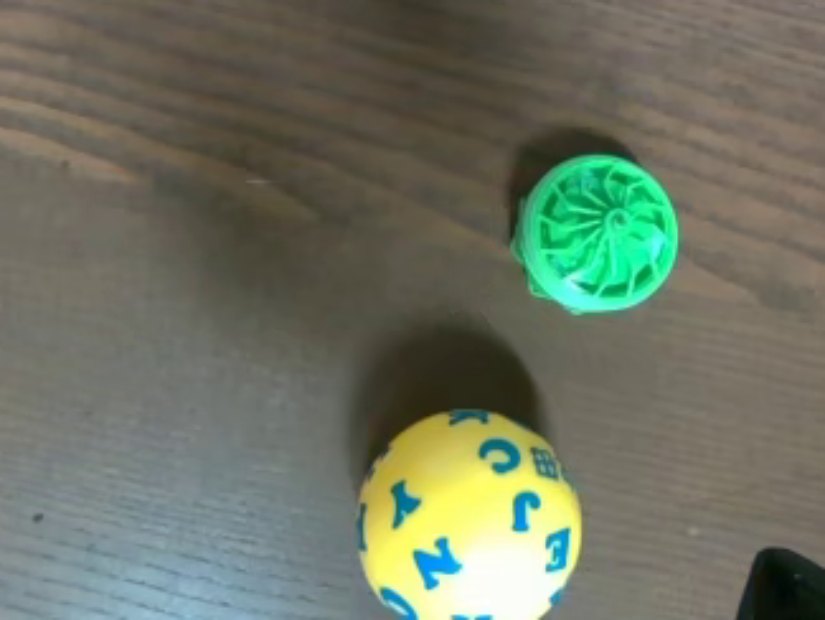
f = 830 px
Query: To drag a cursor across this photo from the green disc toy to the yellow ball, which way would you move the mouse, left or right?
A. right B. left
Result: B. left
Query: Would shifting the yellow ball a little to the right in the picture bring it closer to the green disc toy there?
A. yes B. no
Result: A. yes
